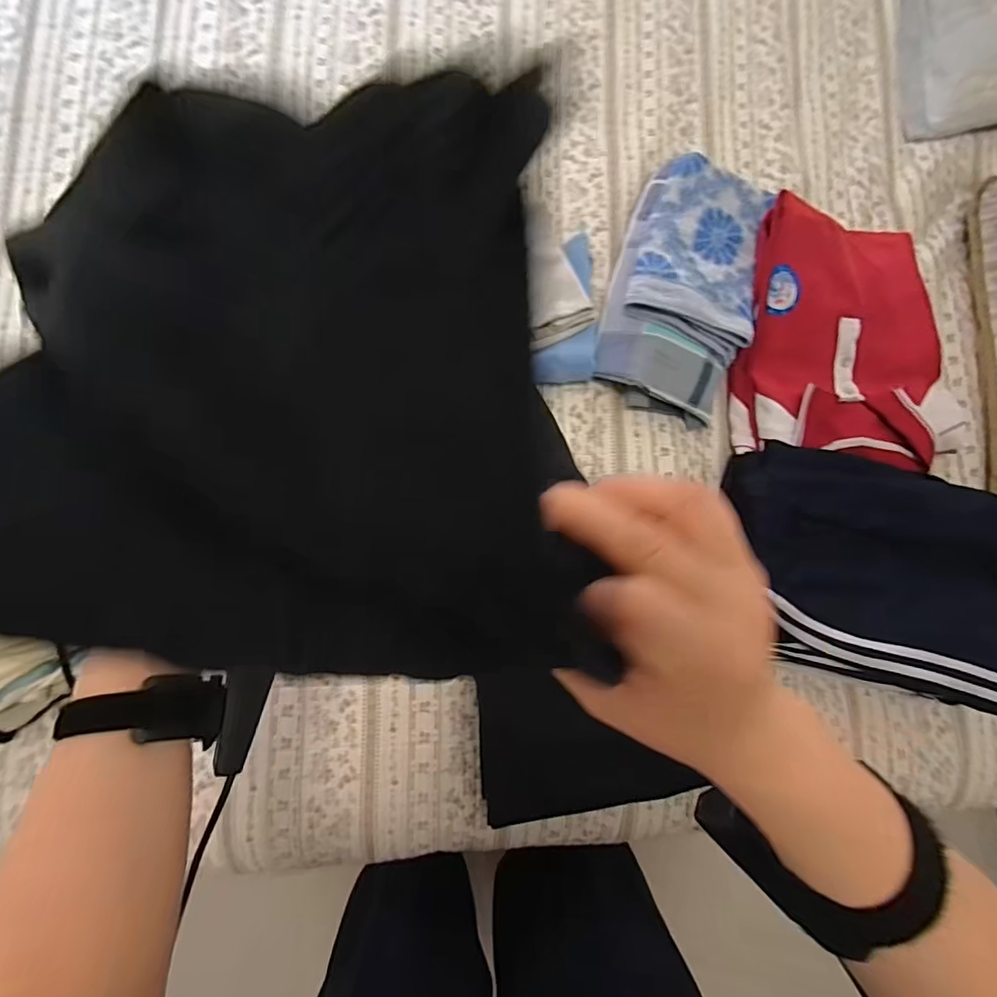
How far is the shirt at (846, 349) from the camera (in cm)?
65.2
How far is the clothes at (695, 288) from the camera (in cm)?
63.8
